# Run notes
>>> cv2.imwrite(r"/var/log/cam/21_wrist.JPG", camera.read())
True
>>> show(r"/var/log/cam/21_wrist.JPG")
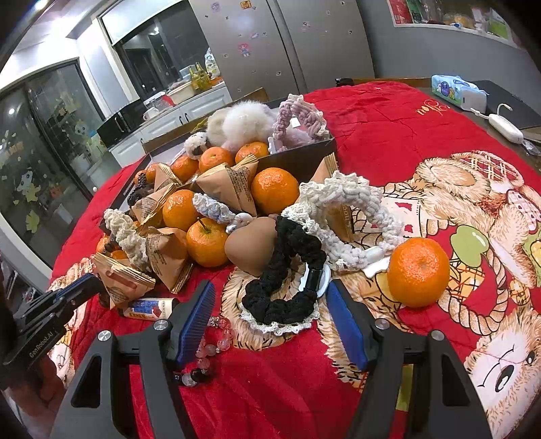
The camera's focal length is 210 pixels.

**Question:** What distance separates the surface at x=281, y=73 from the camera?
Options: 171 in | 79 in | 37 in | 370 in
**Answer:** 37 in

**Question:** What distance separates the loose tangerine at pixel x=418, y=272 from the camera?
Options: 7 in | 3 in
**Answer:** 3 in

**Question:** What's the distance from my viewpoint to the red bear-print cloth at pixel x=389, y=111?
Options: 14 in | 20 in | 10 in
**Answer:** 10 in

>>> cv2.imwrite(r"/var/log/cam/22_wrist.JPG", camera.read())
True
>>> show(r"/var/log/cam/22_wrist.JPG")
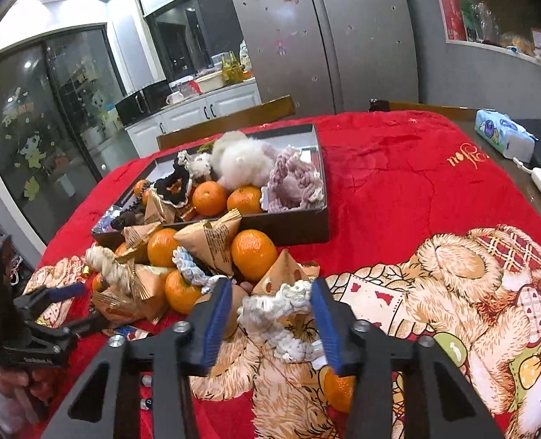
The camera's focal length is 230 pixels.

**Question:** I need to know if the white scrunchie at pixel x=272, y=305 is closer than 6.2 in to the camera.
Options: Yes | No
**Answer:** Yes

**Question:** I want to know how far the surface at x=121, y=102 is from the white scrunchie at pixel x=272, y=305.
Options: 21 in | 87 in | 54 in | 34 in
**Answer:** 87 in

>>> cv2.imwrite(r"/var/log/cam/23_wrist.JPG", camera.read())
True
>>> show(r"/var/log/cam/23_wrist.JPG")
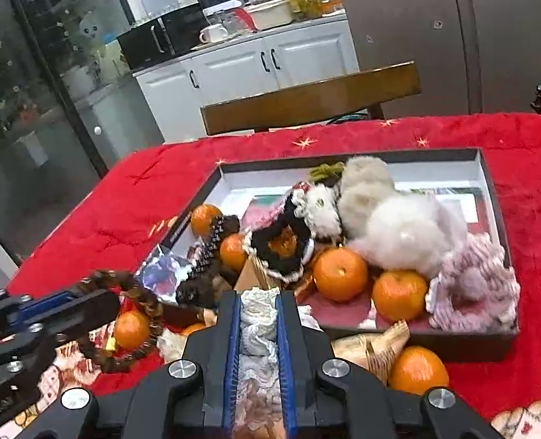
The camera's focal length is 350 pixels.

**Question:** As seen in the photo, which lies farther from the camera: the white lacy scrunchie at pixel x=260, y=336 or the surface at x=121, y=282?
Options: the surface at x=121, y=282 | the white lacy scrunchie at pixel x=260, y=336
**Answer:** the surface at x=121, y=282

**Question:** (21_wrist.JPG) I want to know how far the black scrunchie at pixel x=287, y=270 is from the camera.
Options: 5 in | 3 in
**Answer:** 5 in

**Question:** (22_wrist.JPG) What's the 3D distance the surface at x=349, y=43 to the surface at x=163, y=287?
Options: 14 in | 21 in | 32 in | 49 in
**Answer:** 49 in

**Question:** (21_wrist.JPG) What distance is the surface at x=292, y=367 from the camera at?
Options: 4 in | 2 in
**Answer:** 4 in

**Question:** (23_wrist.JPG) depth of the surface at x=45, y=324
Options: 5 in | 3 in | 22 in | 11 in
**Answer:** 5 in

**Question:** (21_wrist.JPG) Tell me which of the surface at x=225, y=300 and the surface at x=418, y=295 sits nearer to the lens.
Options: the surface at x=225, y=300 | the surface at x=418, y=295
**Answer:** the surface at x=418, y=295

